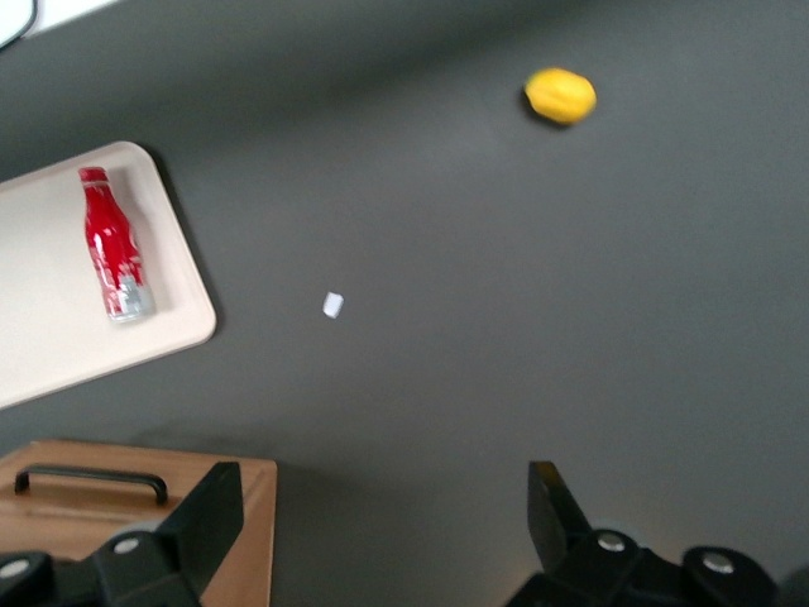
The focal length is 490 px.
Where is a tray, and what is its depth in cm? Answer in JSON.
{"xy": [51, 316], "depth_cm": 64.3}
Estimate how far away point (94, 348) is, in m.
0.648
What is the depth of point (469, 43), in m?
0.593
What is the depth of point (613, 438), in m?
0.672
